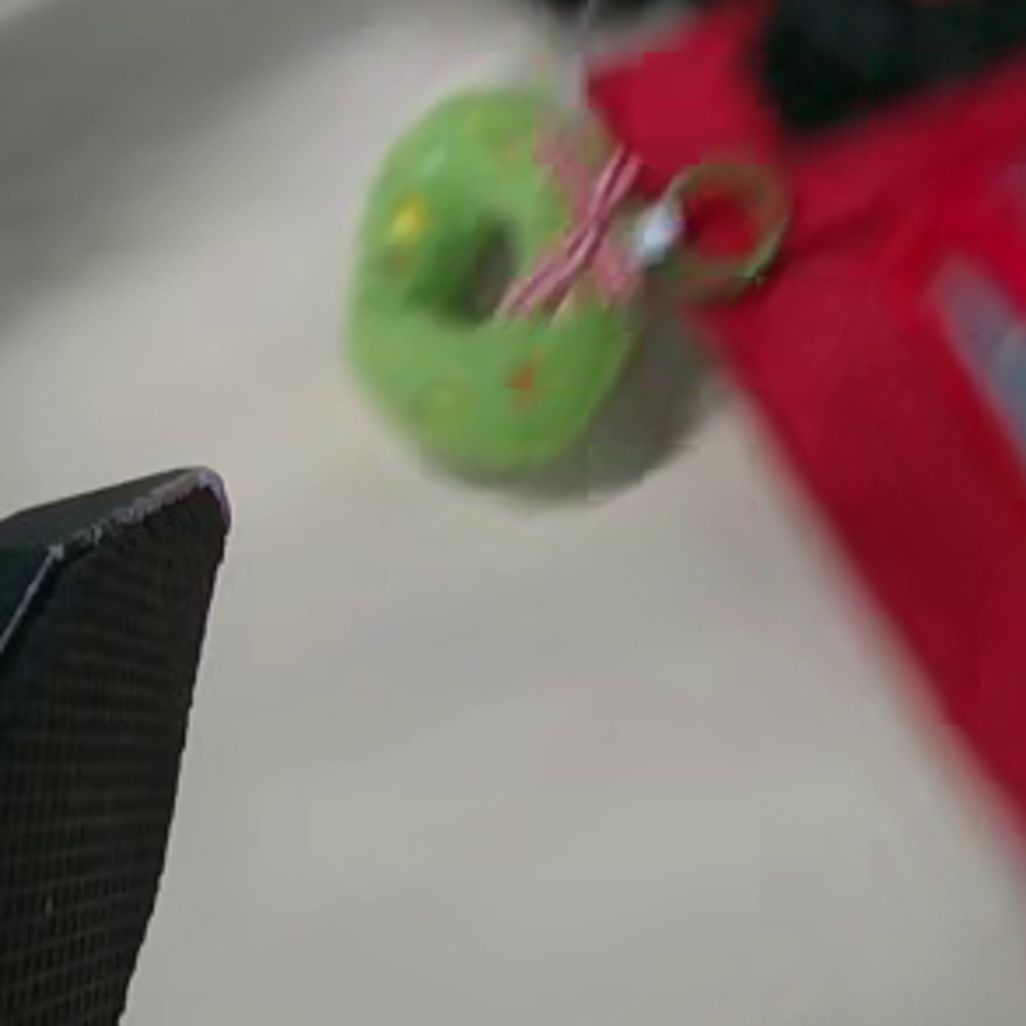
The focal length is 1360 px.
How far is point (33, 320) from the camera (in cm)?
28.2
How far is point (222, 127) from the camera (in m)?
0.306
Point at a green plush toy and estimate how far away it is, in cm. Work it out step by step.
Pixel: (488, 372)
Edges: (493, 92), (493, 474)
Size in the image = 474 − 92 = 382 px
Physical size ≈ 7.5 cm
Distance = focal length × physical size / size in the image = 1360 × 7.5 / 382 = 26.7 cm
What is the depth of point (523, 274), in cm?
25.2
